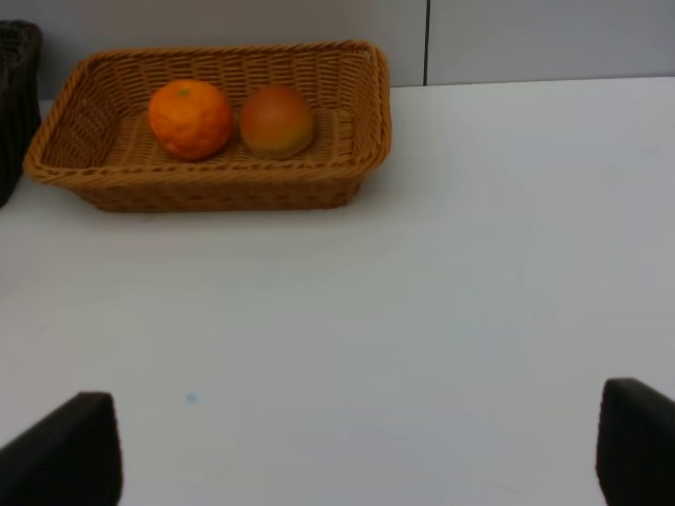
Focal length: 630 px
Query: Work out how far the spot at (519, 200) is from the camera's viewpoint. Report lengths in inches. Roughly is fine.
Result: The camera is 22 inches from the spot at (519, 200).
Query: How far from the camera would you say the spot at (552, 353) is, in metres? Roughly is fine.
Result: Roughly 0.45 metres from the viewpoint.
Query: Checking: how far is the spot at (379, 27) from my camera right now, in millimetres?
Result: Around 637 millimetres.
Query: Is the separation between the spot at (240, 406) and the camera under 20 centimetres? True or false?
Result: false
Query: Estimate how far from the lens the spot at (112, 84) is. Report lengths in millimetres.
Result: It's roughly 642 millimetres from the lens.
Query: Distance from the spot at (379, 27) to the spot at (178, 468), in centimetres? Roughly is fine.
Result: Roughly 45 centimetres in a straight line.
